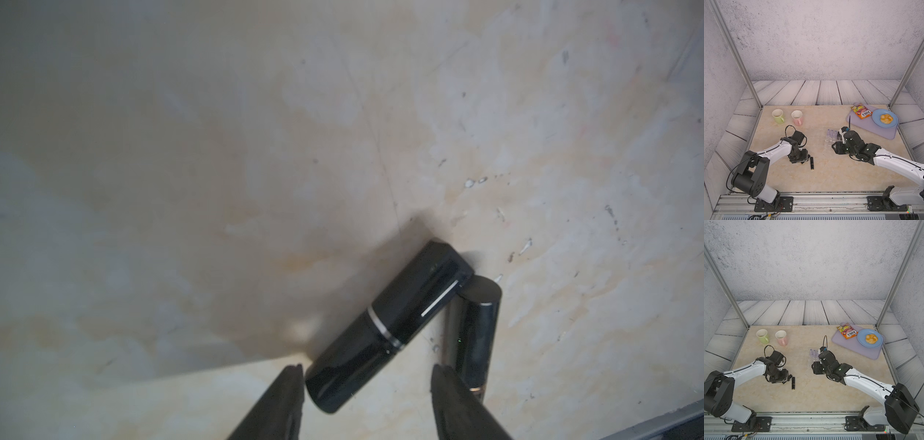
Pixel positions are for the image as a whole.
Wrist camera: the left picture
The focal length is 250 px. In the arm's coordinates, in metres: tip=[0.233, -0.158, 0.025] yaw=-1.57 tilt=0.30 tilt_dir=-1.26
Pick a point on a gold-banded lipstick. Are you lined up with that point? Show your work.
Gold-banded lipstick: at (473, 335)
Spot straight below the gripper: (360, 372)
Gap right in the picture ~ 0.051 m
Gap up in the picture ~ 0.005 m
Picture right, in the arm's axes = (cos(yaw), sin(yaw)) = (cos(-1.57), sin(-1.57)) = (0.001, -1.000)
Picture up, in the arm's axes = (-sin(yaw), cos(yaw)) = (1.000, 0.001)
Move = gap right * picture right + gap up * picture up = 0.051 * (0.001, -1.000) + 0.005 * (1.000, 0.001) = (0.005, -0.051) m
New position = tip + move = (0.233, -0.158) + (0.005, -0.051) = (0.238, -0.209) m
Distance to move = sqrt(0.005**2 + (-0.051)**2) = 0.051 m
Lined up (within 0.02 m)? 0.051 >= 0.02, so no
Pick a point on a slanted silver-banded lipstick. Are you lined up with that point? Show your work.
Slanted silver-banded lipstick: at (393, 324)
Spot straight below the gripper: (360, 372)
Gap right in the picture ~ 0.013 m
Gap up in the picture ~ 0.018 m
Picture right, in the arm's axes = (cos(yaw), sin(yaw)) = (cos(-1.57), sin(-1.57)) = (0.001, -1.000)
Picture up, in the arm's axes = (-sin(yaw), cos(yaw)) = (1.000, 0.001)
Move = gap right * picture right + gap up * picture up = 0.013 * (0.001, -1.000) + 0.018 * (1.000, 0.001) = (0.018, -0.013) m
New position = tip + move = (0.233, -0.158) + (0.018, -0.013) = (0.251, -0.171) m
Distance to move = sqrt(0.018**2 + (-0.013)**2) = 0.022 m
Lined up (within 0.02 m)? 0.022 >= 0.02, so no
